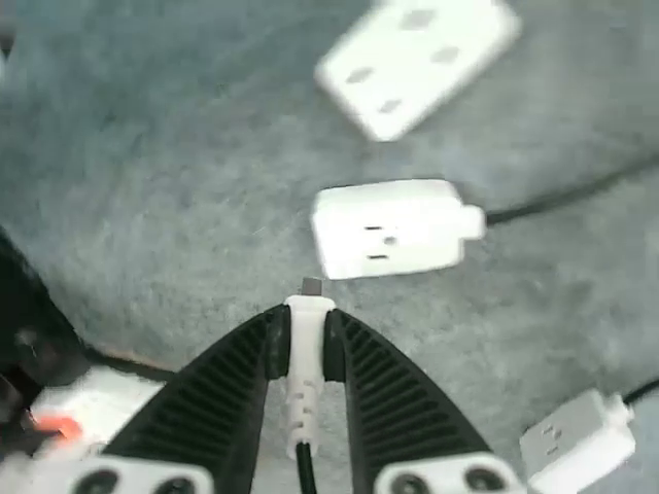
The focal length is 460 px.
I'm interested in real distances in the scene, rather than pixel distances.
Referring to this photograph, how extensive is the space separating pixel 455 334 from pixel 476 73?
0.364 feet

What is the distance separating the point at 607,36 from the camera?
5.45 inches

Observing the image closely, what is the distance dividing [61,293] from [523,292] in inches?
8.00

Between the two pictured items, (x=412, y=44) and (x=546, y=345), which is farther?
(x=546, y=345)

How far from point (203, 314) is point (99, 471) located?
5.74 inches

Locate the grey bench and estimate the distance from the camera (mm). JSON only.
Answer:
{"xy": [155, 154], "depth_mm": 172}

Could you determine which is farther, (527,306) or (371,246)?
(527,306)

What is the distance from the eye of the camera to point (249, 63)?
0.501ft

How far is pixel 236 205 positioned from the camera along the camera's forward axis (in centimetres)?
18.1

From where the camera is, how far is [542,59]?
14.5 cm

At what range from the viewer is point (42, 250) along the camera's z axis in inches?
7.84

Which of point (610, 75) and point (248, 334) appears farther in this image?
point (610, 75)

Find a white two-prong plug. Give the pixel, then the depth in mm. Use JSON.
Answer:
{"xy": [307, 351], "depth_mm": 128}

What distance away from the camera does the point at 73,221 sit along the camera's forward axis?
0.19 meters

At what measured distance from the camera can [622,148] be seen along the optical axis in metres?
0.16

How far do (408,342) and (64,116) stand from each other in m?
0.16

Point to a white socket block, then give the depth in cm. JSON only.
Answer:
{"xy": [390, 230], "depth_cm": 15.8}

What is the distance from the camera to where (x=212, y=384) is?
0.317ft

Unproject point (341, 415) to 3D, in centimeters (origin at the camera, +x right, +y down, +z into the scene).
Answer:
(0.1, 8.7, 24.1)

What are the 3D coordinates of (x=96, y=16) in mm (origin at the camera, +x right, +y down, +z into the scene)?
(-78, -74, 149)
